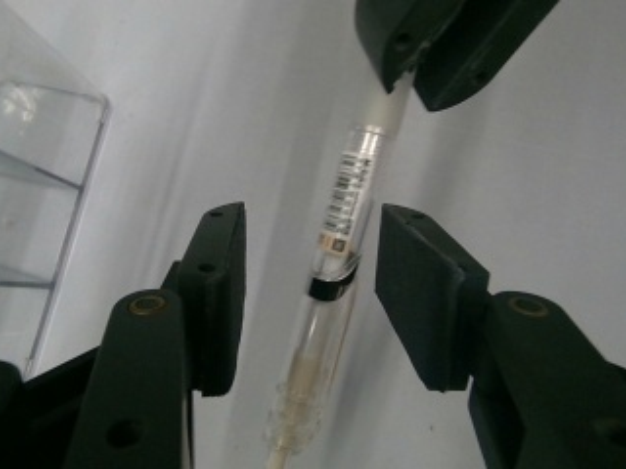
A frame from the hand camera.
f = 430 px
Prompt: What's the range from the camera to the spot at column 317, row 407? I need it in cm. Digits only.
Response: 11.4

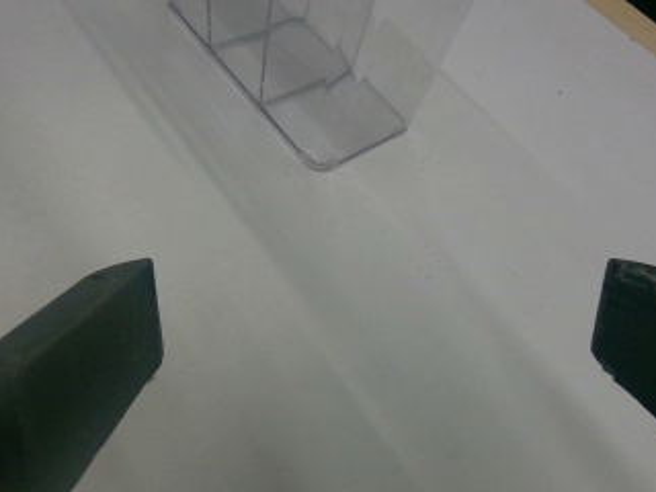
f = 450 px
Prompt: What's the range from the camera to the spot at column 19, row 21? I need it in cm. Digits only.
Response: 19.3

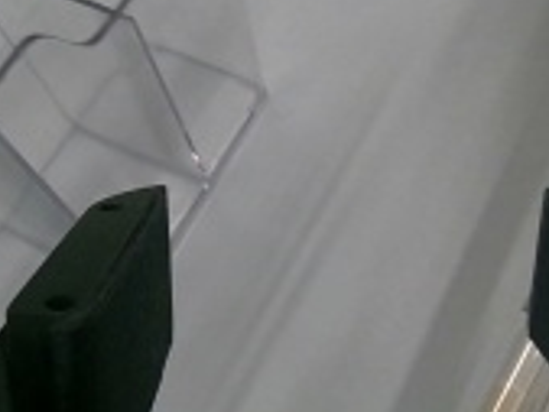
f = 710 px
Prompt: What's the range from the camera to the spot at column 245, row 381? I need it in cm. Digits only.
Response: 20.5

